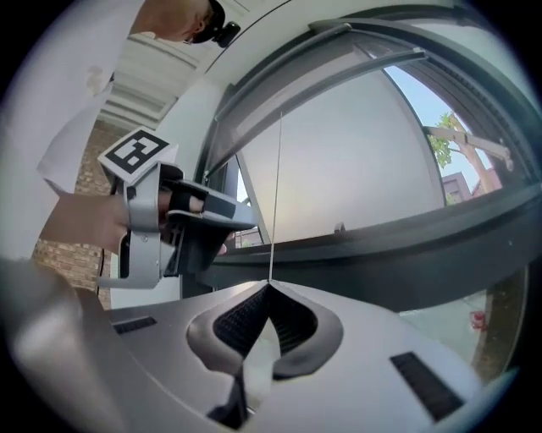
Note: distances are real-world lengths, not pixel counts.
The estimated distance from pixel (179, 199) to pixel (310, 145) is 53.3 cm.
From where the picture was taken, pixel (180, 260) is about 13.2 cm away.
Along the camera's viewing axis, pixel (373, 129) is 33.4 cm out.
